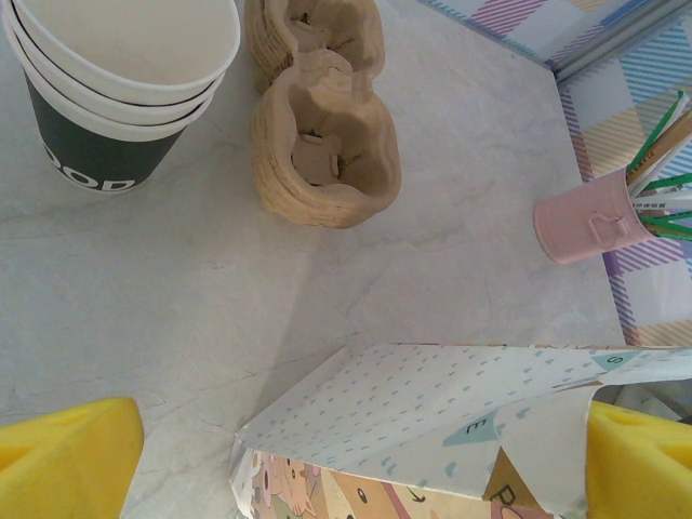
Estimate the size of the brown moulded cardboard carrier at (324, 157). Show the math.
Real span: about 12.6 cm
Opposite edges: (312, 53), (333, 226)
Span in pixels = sqrt((333 - 312)^2 + (226 - 53)^2) = 174 px
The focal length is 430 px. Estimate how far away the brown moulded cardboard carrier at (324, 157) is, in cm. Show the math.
Depth = focal length * real span / span in pixels = 430 * 12.6 / 174 = 31.1 cm
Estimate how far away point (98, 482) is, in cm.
7.8
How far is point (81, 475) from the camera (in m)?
0.07
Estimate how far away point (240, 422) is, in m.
0.29
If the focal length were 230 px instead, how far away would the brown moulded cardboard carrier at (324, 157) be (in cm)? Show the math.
Depth = focal length * real span / span in pixels = 230 * 12.6 / 174 = 16.7 cm
